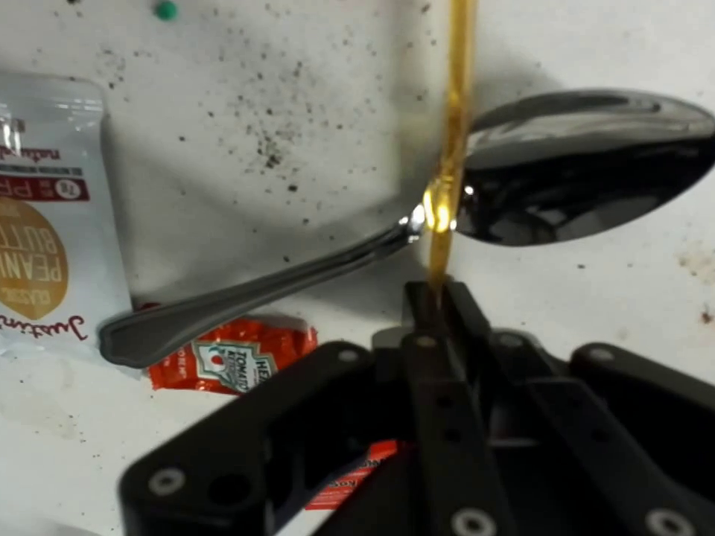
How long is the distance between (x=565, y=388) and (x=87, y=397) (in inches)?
7.70

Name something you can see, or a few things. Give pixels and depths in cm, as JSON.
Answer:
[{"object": "peanut butter packet", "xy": [1, 216], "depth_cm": 16.3}, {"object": "metal spoon", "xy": [589, 163], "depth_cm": 12.0}, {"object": "ketchup packet", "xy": [236, 355], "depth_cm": 18.9}, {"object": "white worktop", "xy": [671, 45], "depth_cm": 12.9}]

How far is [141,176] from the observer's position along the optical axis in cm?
16.1

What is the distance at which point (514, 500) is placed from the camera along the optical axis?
84 mm

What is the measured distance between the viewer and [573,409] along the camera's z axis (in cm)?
9.7

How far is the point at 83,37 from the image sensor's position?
13.9 cm

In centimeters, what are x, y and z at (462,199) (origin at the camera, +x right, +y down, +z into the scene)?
(2.6, -1.7, 13.9)

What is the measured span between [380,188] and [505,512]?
0.101m

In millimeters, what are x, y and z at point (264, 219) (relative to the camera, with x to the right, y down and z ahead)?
(-28, -15, 166)

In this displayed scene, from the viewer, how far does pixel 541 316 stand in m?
0.176

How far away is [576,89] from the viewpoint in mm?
126

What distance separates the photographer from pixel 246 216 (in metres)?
0.165

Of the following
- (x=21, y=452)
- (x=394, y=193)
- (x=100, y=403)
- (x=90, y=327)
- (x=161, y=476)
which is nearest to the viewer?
(x=161, y=476)

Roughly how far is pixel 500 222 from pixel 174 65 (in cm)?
9.3

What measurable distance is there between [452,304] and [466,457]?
7.8 cm

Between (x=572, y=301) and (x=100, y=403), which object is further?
(x=100, y=403)

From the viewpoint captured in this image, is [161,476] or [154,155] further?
[154,155]

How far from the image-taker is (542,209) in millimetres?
131
